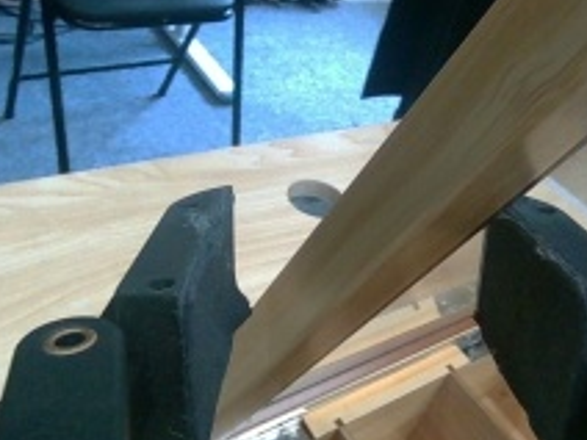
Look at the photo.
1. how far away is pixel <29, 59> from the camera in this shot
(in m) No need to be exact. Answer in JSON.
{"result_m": 1.66}
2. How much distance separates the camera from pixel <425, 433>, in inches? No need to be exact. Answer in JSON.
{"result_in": 12}
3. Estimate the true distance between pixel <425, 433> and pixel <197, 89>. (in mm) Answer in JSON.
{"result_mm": 1565}
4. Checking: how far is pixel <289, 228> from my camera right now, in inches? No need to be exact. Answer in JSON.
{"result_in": 18}
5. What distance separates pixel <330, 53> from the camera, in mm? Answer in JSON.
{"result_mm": 2138}
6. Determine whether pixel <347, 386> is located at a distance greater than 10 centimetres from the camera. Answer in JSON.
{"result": true}
